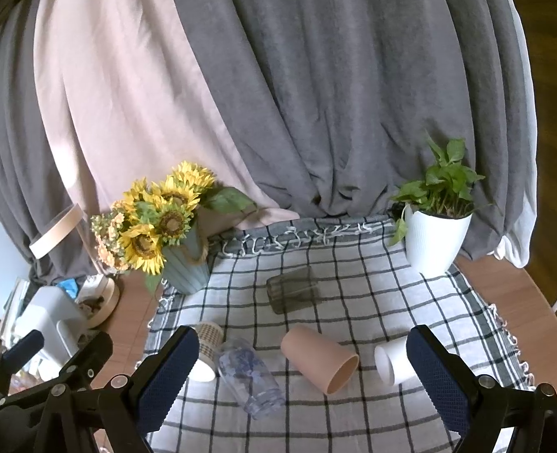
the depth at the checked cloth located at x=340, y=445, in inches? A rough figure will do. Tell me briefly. The camera is separated from the checked cloth located at x=340, y=445 by 10 inches.
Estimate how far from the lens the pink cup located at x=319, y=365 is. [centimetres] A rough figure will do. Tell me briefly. The pink cup located at x=319, y=365 appears at a camera distance of 30 centimetres.
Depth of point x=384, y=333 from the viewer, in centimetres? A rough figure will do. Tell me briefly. Point x=384, y=333 sits 39 centimetres from the camera.
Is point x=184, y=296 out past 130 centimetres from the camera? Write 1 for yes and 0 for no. 0
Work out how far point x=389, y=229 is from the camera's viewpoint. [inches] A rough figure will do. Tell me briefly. The camera sees point x=389, y=229 at a depth of 24 inches.
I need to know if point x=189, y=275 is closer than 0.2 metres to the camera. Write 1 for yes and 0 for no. 0
